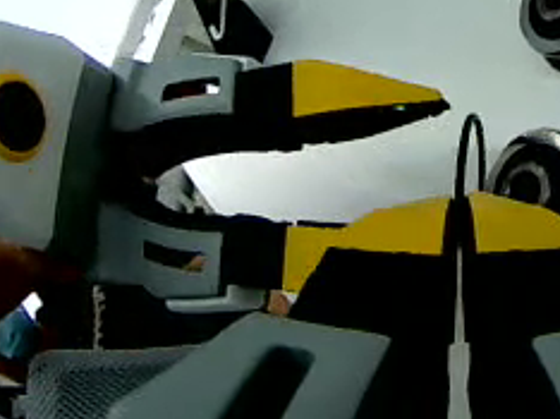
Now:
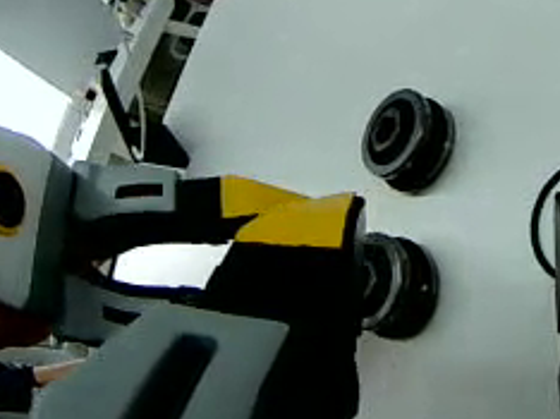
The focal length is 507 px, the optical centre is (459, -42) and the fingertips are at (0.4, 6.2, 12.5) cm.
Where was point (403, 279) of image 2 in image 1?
out of view
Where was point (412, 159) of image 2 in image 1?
out of view
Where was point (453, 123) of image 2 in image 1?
out of view
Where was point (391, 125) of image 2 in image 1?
out of view
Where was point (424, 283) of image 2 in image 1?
out of view
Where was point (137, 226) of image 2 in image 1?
[189, 133]
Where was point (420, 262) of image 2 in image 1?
out of view
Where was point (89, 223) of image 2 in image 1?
[131, 136]
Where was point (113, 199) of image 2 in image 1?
[159, 104]
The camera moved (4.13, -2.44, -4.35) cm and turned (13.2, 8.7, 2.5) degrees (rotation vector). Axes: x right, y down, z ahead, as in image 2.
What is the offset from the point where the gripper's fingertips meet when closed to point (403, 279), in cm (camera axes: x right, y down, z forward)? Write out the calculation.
Match in image 1: out of view, so can't triangulate
Depth by eye ≈ 15.5 cm
Right of the camera ≈ -2.0 cm
Down from the camera ≈ 11.5 cm
From the fingertips = (right, down, depth) − fingertips = (-2.0, 11.5, 15.5) − (0.4, 6.2, 12.5) = (-2.4, 5.3, 3.0) cm
Between the fingers? no
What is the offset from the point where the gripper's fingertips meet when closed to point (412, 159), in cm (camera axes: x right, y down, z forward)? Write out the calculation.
Match in image 1: out of view, so can't triangulate
Depth by eye ≈ 19.5 cm
Right of the camera ≈ -1.9 cm
Down from the camera ≈ 8.2 cm
From the fingertips = (right, down, depth) − fingertips = (-1.9, 8.2, 19.5) − (0.4, 6.2, 12.5) = (-2.3, 2.0, 7.0) cm
Between the fingers? no
